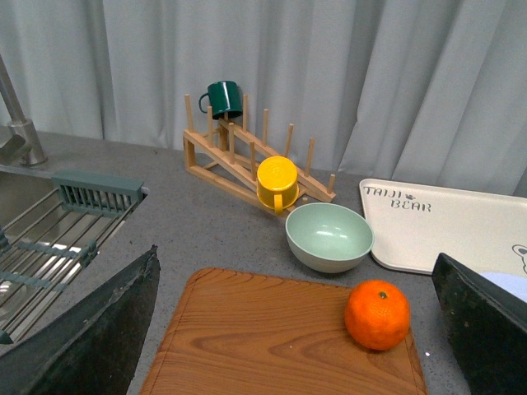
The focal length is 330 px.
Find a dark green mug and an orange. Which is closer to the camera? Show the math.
Dark green mug: at (222, 92), depth: about 69.2 cm
Orange: at (377, 308), depth: about 36.2 cm
Comparison: 36.2 < 69.2
Answer: orange
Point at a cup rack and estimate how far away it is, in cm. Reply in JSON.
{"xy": [235, 133], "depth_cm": 71.3}
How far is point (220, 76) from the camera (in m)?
0.715
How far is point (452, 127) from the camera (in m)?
0.665
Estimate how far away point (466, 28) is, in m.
0.568
